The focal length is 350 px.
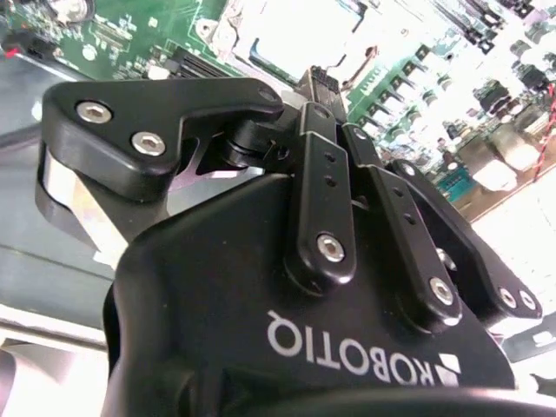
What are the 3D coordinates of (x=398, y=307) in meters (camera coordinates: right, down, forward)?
(0.024, 0.020, 0.069)

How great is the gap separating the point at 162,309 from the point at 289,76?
17.9 cm

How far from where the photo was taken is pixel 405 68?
200mm

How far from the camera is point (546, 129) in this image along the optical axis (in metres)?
0.210

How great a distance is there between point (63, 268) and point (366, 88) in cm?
18.4

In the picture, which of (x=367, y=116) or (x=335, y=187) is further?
(x=367, y=116)

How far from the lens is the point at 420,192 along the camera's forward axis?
103mm

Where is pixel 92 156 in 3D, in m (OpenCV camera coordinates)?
(-0.037, -0.010, 0.068)

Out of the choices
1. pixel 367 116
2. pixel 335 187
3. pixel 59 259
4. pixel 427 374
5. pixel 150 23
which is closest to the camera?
pixel 427 374

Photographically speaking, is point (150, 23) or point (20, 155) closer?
point (20, 155)

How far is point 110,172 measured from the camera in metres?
0.069

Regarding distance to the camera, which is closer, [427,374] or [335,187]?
[427,374]

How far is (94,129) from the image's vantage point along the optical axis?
0.067 meters

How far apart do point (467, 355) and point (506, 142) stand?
19.6 cm

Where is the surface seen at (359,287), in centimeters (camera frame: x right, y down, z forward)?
(1.6, 1.6, 6.9)

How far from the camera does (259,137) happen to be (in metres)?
0.105

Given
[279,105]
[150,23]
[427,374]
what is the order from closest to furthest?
[427,374], [279,105], [150,23]

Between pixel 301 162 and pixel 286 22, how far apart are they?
125 millimetres

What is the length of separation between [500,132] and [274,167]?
0.624 ft

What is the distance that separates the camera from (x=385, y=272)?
0.075 meters

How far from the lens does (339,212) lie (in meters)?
0.074

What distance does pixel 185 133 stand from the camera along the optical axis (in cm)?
8.7

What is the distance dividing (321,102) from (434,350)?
90mm
